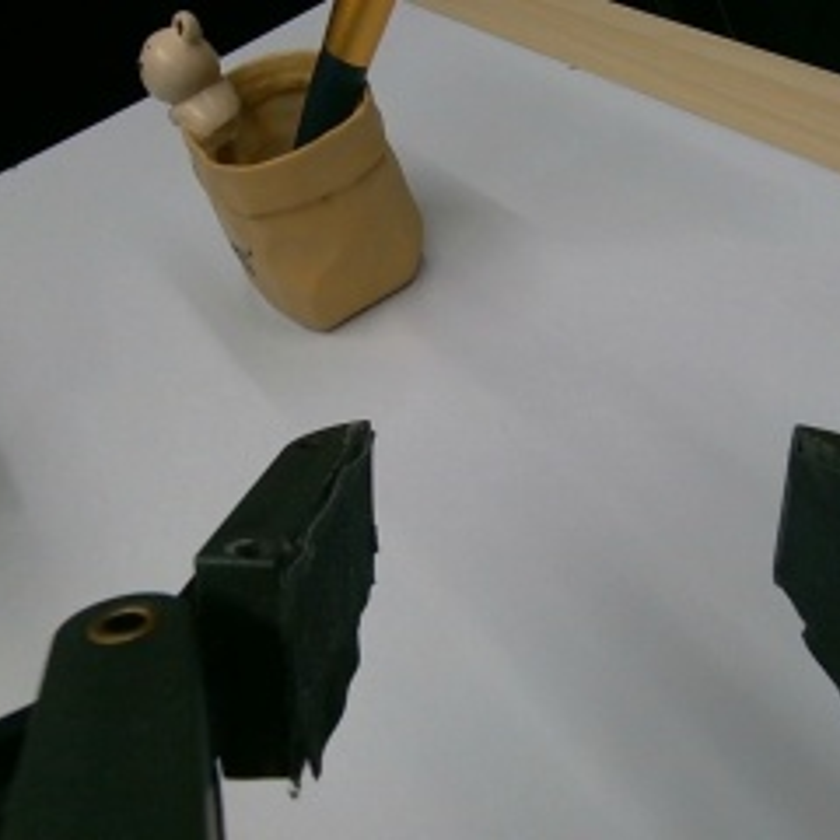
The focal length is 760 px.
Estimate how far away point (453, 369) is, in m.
0.28
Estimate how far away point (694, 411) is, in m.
0.25
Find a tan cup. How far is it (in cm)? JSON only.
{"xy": [316, 204], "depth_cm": 26.6}
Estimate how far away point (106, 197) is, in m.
0.40
